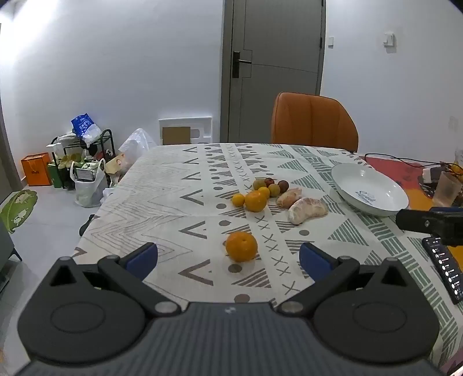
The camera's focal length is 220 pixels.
The orange near (240, 244) less wide than 0.1 metres? Answer: yes
hey which is further back, the white bowl or the orange near (240, 244)
Tell me briefly. Answer: The white bowl, it's more distant.
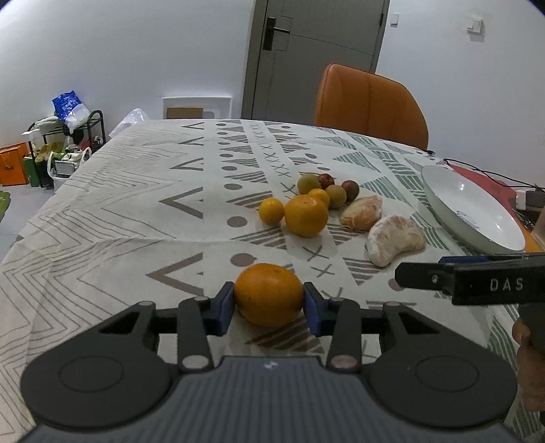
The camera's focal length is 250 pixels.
The small orange near (271, 208) less wide than 0.011 metres? Answer: no
hey which is further back, the rack or the small orange near (271, 208)
Tell me briefly. Answer: The rack, it's more distant.
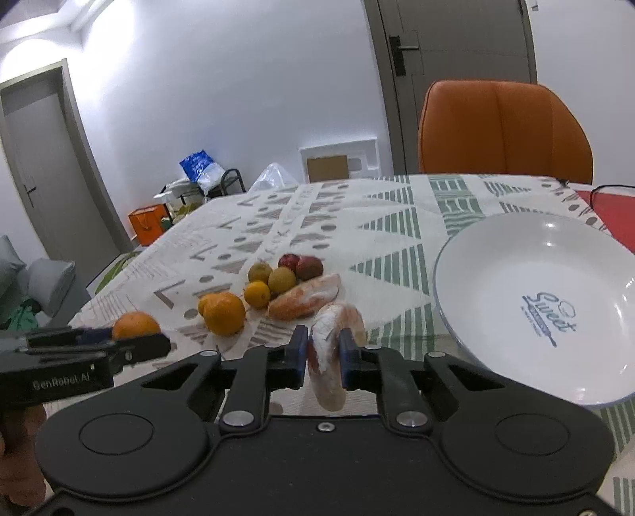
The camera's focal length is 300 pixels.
The small yellow citrus near (256, 293) less wide than 0.013 metres? Answer: no
hey which is further back, the white plate or the small yellow citrus near (256, 293)
Tell me briefly. Answer: The small yellow citrus, it's more distant.
